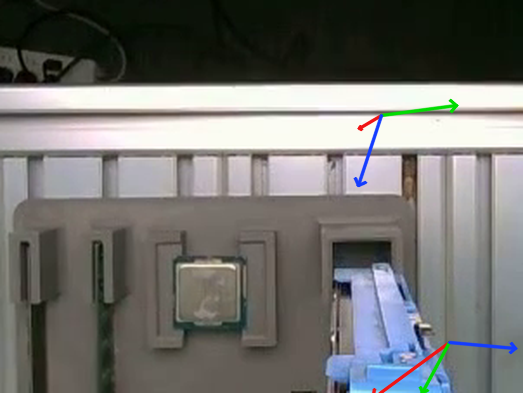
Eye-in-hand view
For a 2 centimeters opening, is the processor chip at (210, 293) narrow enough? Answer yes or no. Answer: No
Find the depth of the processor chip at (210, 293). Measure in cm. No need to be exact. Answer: Around 34 centimeters
